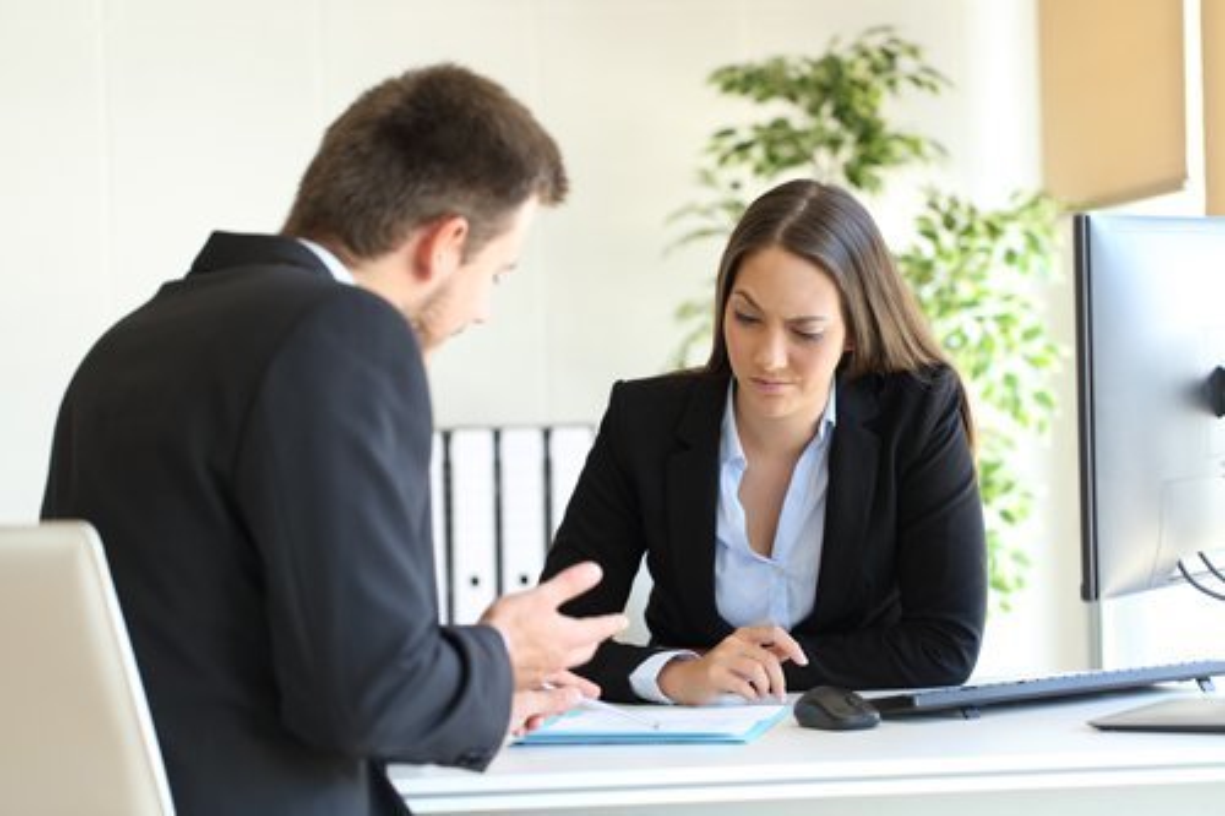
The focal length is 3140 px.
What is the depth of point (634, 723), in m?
2.405
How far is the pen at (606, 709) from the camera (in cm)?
247.5
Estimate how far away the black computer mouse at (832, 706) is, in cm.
242.9
